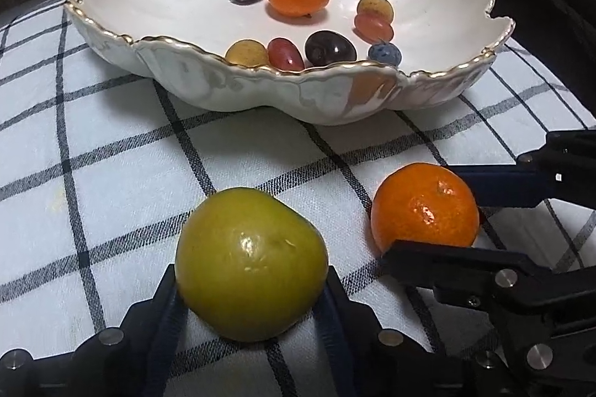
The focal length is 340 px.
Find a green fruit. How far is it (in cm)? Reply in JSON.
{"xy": [249, 259], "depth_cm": 9.0}
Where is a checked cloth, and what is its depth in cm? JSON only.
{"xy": [47, 177], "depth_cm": 14.7}
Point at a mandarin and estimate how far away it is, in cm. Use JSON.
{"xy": [421, 202], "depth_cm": 11.0}
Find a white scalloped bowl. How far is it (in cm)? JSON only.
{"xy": [151, 5], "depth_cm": 21.4}
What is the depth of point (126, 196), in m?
0.144
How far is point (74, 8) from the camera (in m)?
0.115
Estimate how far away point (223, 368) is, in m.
0.108
